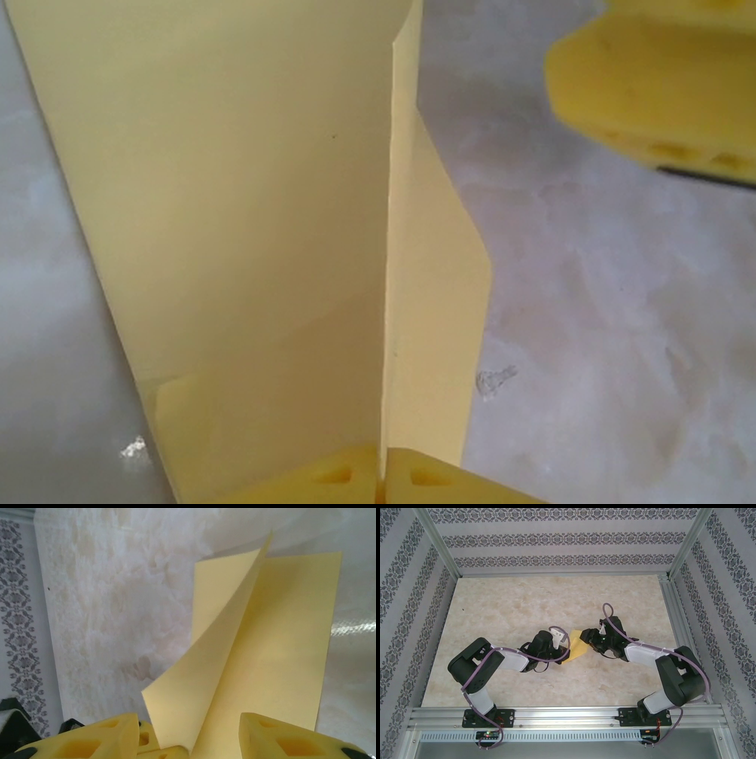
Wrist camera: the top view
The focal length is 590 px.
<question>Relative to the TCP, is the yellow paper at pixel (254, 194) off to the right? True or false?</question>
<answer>False.</answer>
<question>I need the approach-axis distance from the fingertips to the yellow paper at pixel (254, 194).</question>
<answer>About 5.6 cm.</answer>
